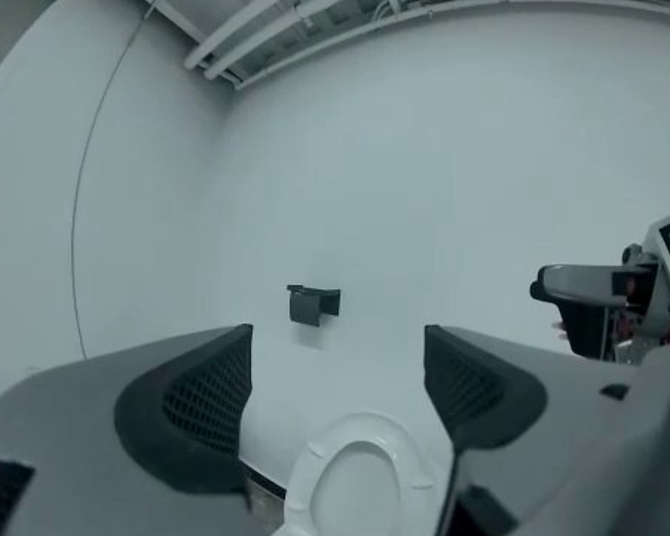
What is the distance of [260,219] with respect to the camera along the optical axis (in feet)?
3.635

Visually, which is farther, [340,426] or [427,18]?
[427,18]

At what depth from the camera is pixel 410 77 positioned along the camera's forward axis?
2.513 ft

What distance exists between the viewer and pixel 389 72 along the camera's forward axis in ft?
2.689

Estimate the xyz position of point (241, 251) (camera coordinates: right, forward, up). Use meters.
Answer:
(-0.500, 1.156, 0.075)

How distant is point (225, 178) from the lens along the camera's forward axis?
1.336 metres

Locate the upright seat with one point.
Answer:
(361, 504)

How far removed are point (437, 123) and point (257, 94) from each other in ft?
4.617

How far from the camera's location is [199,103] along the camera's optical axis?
1.273 meters

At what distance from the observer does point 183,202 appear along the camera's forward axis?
132.7 centimetres

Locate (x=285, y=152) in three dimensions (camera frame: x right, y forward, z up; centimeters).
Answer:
(-27.1, 108.2, 61.5)

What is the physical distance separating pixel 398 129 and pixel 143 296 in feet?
5.471

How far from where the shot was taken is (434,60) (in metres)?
0.711

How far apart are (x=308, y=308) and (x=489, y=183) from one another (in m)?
0.756

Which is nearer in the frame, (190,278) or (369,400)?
(369,400)

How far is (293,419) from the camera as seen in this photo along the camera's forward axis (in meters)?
0.906

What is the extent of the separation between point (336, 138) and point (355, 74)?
0.437 metres

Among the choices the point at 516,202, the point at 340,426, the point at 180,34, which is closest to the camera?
the point at 340,426
